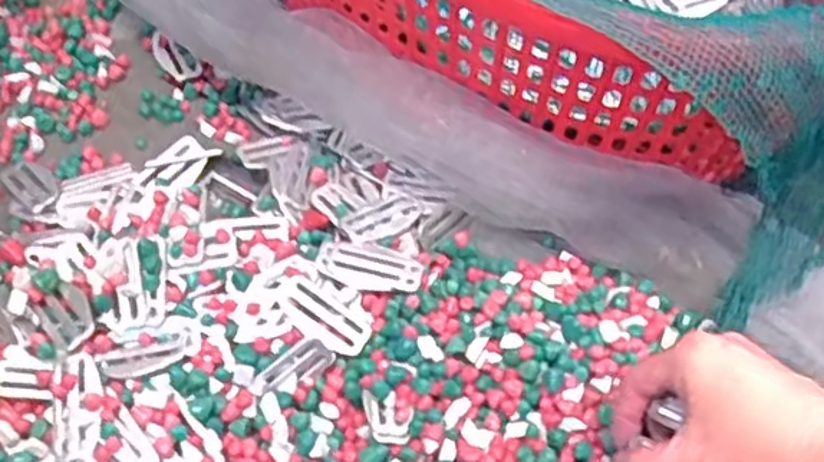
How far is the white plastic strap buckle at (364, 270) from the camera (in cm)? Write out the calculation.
Edge pixels: (315, 261), (424, 271)
Actual span ≈ 6.9 cm
Apparent span = √((424 - 315)² + (271 - 261)²) = 109 px
Focal length ≈ 840 px
Depth = focal length × actual span / apparent span = 840 × 6.9 / 109 = 53.2 cm
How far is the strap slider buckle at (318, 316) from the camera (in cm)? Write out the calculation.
Edge pixels: (277, 288), (364, 346)
Actual span ≈ 6.3 cm
Apparent span = √((364 - 277)² + (346 - 288)²) = 105 px
Depth = focal length × actual span / apparent span = 840 × 6.3 / 105 = 50.4 cm
